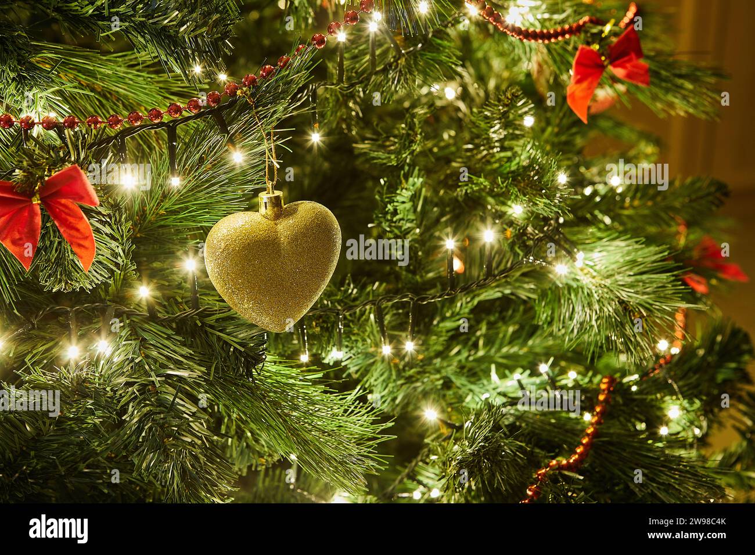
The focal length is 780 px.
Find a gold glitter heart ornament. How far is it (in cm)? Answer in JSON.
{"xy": [274, 260], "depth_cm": 39.8}
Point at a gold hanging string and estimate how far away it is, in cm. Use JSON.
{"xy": [267, 150], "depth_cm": 39.3}
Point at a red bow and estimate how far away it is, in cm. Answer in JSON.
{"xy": [597, 67], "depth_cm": 45.5}
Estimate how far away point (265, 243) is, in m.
0.395
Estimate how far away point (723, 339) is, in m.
0.604
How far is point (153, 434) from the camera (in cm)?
39.2
